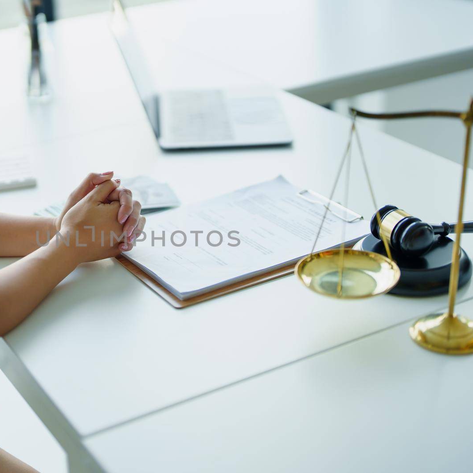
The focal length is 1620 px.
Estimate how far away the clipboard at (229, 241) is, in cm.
212.6
